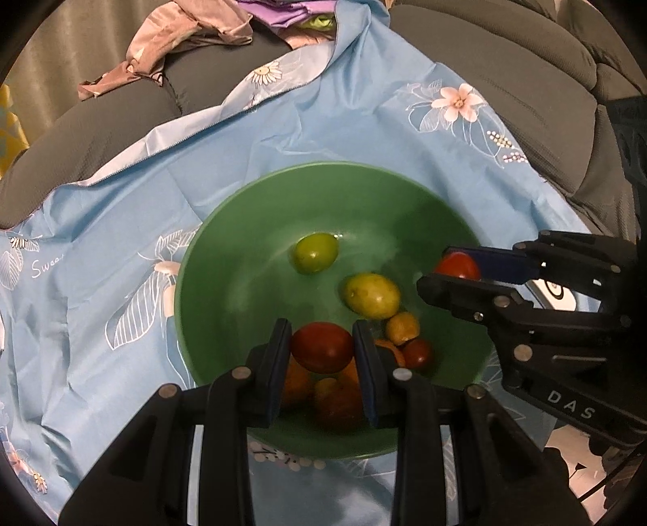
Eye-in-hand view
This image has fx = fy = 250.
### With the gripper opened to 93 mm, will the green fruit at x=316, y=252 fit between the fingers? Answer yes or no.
yes

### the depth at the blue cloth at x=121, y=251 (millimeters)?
244 mm

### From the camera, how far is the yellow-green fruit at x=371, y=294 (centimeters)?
18.2 cm

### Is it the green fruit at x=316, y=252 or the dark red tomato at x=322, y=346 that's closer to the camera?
the dark red tomato

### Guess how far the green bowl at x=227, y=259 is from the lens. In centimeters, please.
18.4 cm

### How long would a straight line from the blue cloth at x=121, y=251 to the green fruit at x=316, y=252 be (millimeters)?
262 mm

